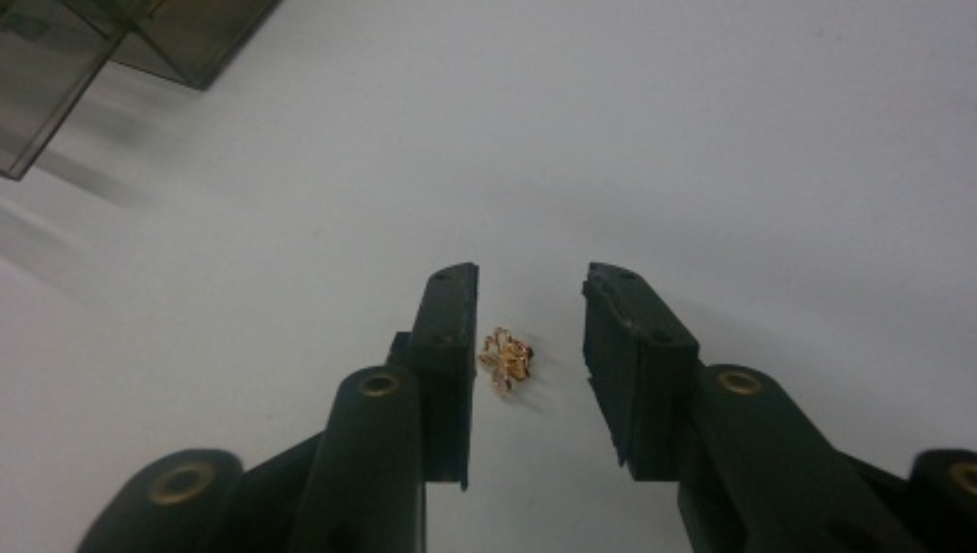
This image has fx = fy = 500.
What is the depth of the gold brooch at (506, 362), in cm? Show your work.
Real size ≈ 1.6 cm
Edges: (484, 340), (523, 379)
Size in pixels = sqrt((523 - 484)^2 + (379 - 340)^2) = 55 px
Depth = focal length * real size / size in pixels = 500 * 1.6 / 55 = 14.5 cm
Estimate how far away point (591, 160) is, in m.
0.17
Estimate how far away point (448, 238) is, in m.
0.17
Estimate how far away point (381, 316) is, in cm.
16.0
